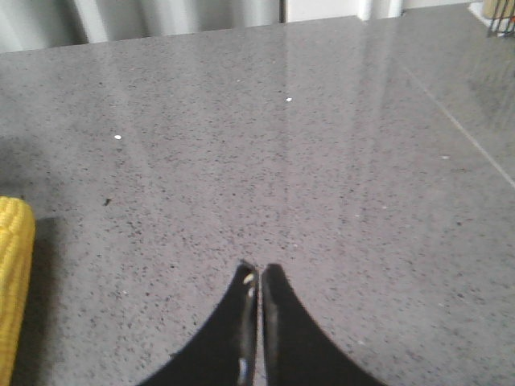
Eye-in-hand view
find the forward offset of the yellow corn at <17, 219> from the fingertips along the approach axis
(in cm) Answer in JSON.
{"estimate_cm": 16.0}

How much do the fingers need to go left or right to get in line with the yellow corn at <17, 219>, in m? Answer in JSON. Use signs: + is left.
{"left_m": 0.171}

